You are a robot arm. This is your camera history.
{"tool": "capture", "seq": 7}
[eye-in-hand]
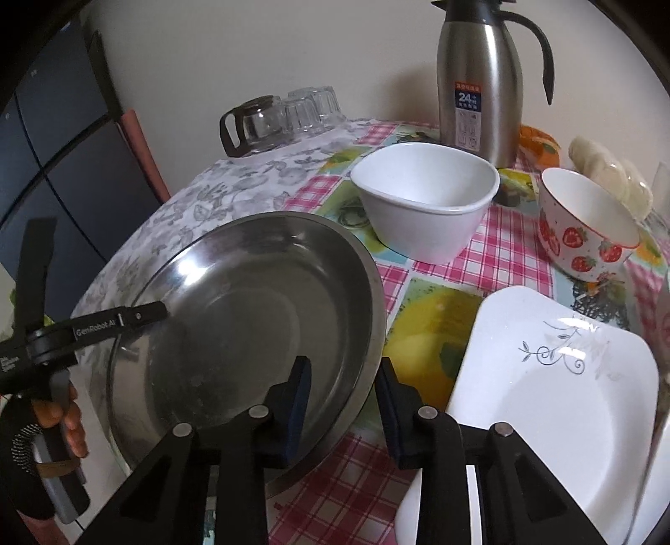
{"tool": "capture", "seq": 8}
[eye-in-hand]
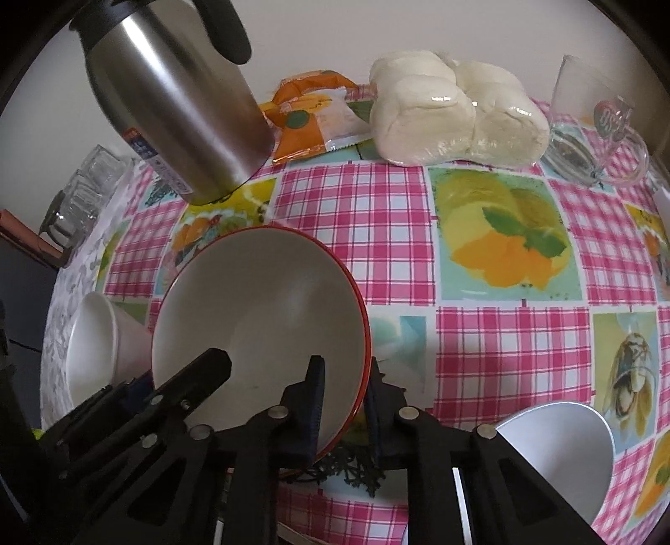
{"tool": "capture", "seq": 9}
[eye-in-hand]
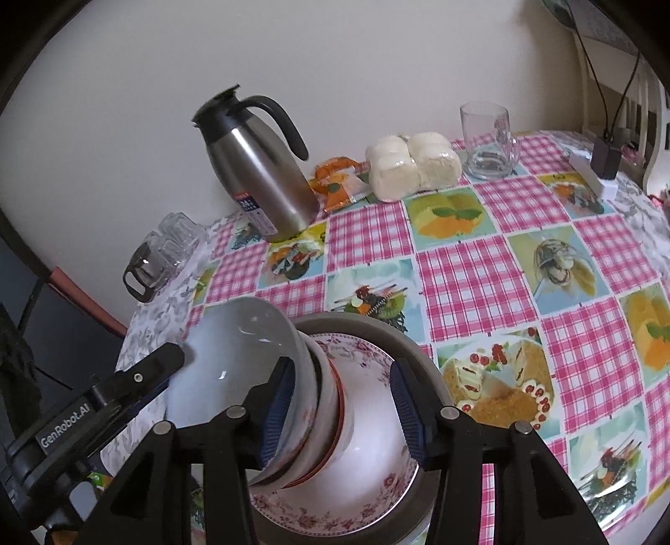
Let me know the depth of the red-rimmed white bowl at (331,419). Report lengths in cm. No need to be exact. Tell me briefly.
13 cm or so.
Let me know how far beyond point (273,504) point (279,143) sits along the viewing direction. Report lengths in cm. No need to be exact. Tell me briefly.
Around 19 cm, I think.
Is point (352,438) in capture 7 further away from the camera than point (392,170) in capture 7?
no
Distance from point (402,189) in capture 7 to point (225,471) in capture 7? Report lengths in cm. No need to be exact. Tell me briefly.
roughly 25 cm
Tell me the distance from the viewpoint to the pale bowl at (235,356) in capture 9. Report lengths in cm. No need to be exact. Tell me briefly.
16 cm, roughly.
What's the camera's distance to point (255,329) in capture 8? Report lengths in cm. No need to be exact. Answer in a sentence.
It's roughly 16 cm from the lens.
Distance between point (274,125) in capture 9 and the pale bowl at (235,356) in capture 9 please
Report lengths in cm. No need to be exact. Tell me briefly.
Close to 49 cm.
